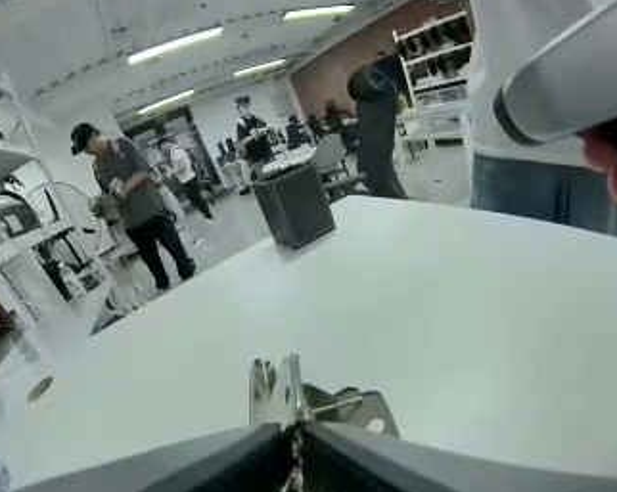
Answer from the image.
Query: Estimate how far from the lens the spot at pixel (x=52, y=66) is. Measure in cm.
Result: 235 cm
Query: Find the distance between the spot at pixel (x=274, y=60) and the spot at pixel (x=230, y=117). Measure in cm.
Result: 140 cm
Query: Looking at this photo, is the spot at pixel (x=173, y=27) or the spot at pixel (x=115, y=399) farther from where the picture was taken?
Result: the spot at pixel (x=173, y=27)
Query: camera-to-spot at pixel (x=230, y=117) minus camera-to-spot at pixel (x=83, y=299) in cm?
Result: 410 cm
Query: Does the spot at pixel (x=274, y=60) lie farther from the camera than the spot at pixel (x=81, y=290)?
Result: yes
Query: how far is the spot at pixel (x=115, y=399) from the spot at pixel (x=81, y=290) in real life
Measure in cm.
Result: 122 cm
Query: Using depth, how far is the spot at pixel (x=173, y=27) from the spot at pixel (x=83, y=299) in cm?
Result: 366 cm
